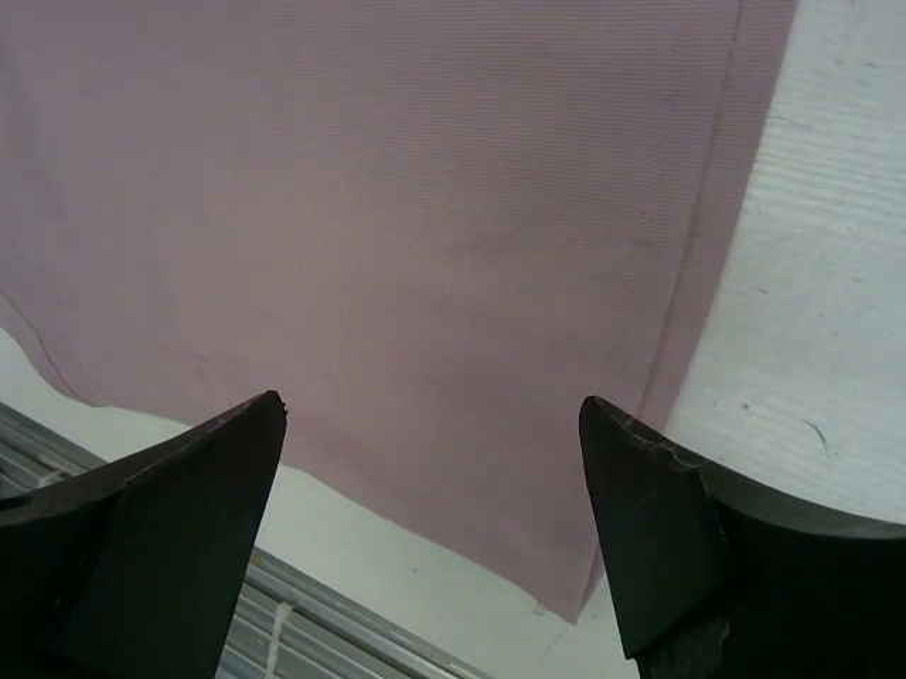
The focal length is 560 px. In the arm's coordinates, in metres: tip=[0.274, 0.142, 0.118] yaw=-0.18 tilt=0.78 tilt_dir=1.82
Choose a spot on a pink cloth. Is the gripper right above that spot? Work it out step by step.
Pink cloth: pixel (442, 222)
Spot straight below the gripper: (528, 345)
Error right in the image ≈ -0.040 m
Error up in the image ≈ 0.052 m
Image right, in the arm's axes = (cos(yaw), sin(yaw)) = (cos(-0.18), sin(-0.18)) = (0.984, -0.179)
Image up, in the arm's axes = (-sin(yaw), cos(yaw)) = (0.179, 0.984)
Move = error right * image right + error up * image up = -0.040 * (0.984, -0.179) + 0.052 * (0.179, 0.984) = (-0.030, 0.058) m
New position = tip + move = (0.274, 0.142) + (-0.030, 0.058) = (0.244, 0.200) m
Length of the move = sqrt((-0.030)^2 + 0.058^2) = 0.065 m
Lined up (within 0.02 m)? 0.065 >= 0.02, so no
